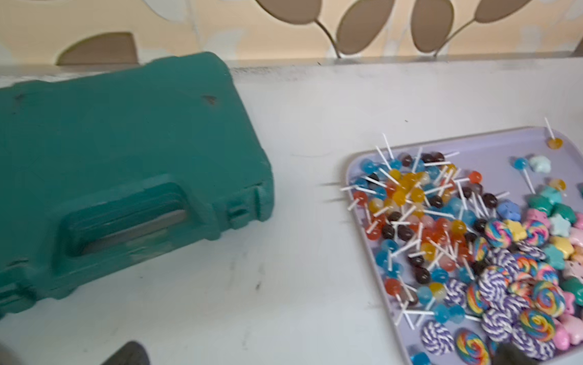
The green case at pixel <86, 185> to the spot at pixel <68, 165>, how far?
Roughly 2.5 centimeters.
The spot at pixel <217, 257> to the spot at pixel <475, 316>, how far?
Roughly 23.5 centimeters.
The spot at pixel <543, 287> to the spot at pixel <111, 175>, how far?
Roughly 38.2 centimeters.
The spot at pixel <463, 103> to the spot at pixel <398, 260>, how far?
Roughly 24.8 centimeters.
How far is the green case at pixel <86, 185> from where the picture was taken?
Roughly 28.7 centimeters.
Camera distance of the spot at pixel <475, 316>?
Roughly 29.6 centimeters.
